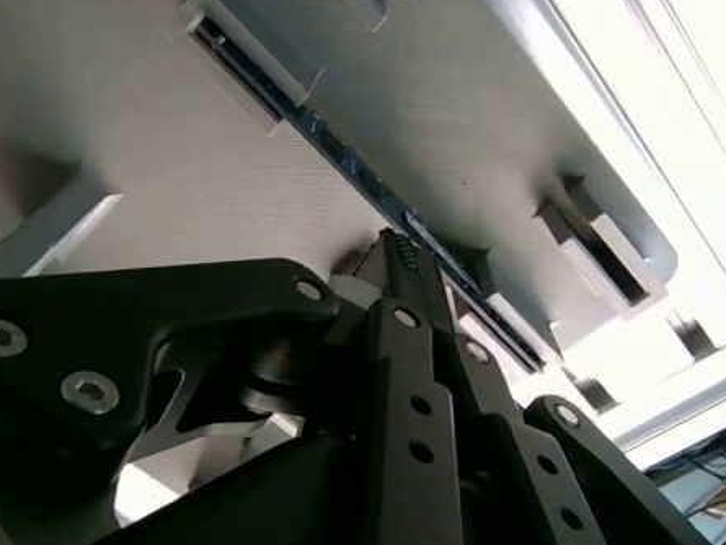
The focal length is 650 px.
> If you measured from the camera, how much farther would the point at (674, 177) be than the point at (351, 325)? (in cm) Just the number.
7.6
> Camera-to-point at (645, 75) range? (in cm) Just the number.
18.5
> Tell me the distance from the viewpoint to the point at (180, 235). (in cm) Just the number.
20.7
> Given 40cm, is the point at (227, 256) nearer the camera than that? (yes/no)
Yes.
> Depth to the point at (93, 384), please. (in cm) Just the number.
7.6
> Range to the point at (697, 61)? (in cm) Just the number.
18.3
